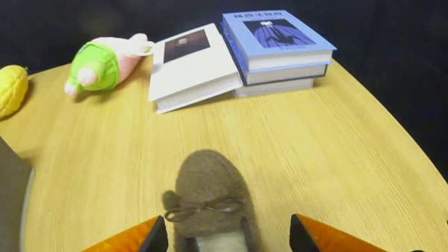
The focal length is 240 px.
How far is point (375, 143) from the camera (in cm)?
32.8
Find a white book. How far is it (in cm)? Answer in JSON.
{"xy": [193, 66], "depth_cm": 43.6}
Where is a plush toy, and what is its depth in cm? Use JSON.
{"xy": [105, 64], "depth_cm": 41.5}
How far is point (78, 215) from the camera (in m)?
0.269
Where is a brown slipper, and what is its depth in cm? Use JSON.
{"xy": [215, 233], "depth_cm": 19.2}
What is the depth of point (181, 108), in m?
0.434
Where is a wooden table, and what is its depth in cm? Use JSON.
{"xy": [339, 155], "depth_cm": 32.1}
